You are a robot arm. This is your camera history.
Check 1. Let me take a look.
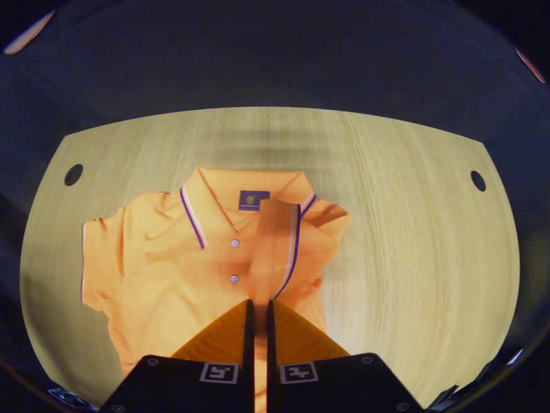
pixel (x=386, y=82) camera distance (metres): 0.27
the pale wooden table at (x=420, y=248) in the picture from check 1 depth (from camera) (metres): 0.27
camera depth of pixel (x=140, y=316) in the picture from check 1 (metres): 0.20
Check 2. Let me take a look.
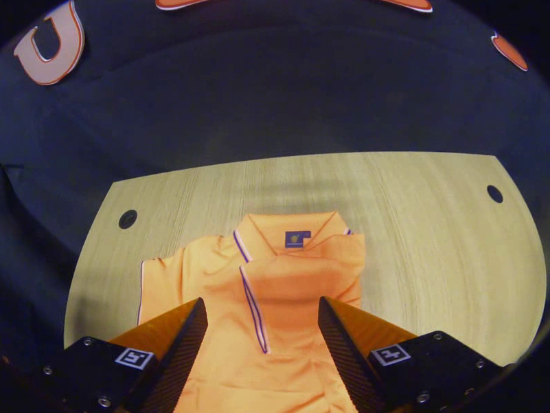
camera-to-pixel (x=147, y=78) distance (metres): 0.25
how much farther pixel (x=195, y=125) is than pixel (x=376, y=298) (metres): 0.11
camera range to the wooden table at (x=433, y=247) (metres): 0.29
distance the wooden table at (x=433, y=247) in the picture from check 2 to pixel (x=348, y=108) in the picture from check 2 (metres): 0.30
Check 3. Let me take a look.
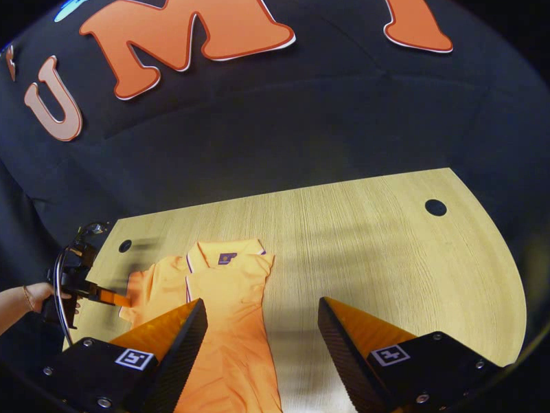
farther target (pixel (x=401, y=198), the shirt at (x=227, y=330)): pixel (x=401, y=198)
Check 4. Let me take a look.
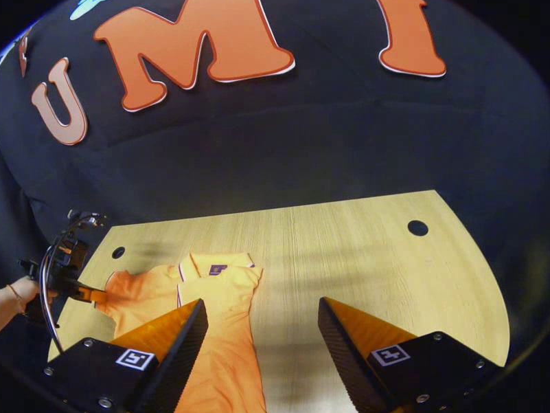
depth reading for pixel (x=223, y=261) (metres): 0.47
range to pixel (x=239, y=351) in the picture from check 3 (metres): 0.27
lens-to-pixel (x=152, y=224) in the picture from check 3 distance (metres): 0.61
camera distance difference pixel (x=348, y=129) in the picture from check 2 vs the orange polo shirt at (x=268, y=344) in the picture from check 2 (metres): 0.15
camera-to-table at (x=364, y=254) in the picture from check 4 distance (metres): 0.42
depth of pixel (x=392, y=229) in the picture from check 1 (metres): 0.28
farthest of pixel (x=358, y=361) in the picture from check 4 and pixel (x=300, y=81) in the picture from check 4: pixel (x=300, y=81) in the picture from check 4
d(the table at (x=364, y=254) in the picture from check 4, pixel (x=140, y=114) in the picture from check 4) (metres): 0.58
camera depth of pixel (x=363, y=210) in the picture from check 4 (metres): 0.53
